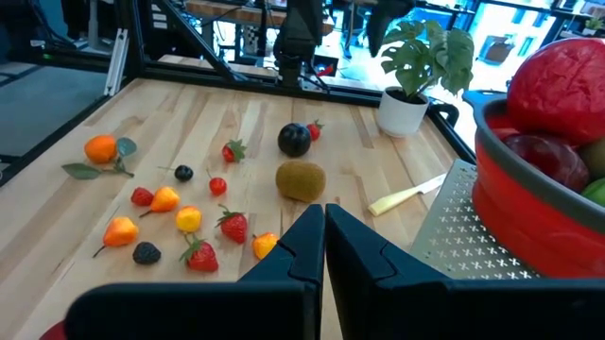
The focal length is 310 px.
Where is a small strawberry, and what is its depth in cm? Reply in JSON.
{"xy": [198, 255], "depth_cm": 32.4}
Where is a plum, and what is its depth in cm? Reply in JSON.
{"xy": [544, 151], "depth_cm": 21.6}
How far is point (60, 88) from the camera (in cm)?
234.4
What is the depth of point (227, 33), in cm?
284.2
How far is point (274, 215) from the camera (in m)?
0.420
